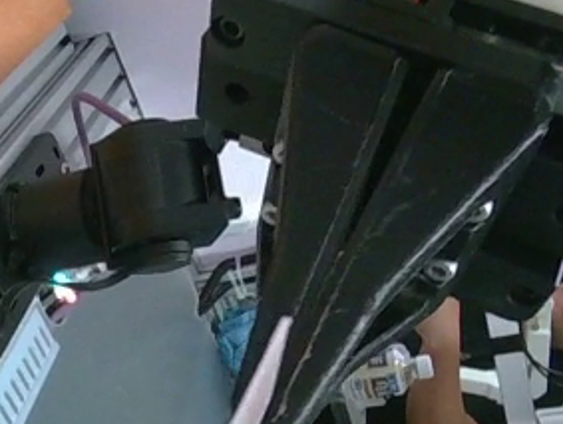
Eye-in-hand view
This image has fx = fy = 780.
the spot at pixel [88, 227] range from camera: 47 cm
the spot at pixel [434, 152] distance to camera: 15 cm
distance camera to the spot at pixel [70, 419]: 53 cm
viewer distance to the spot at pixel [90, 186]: 47 cm
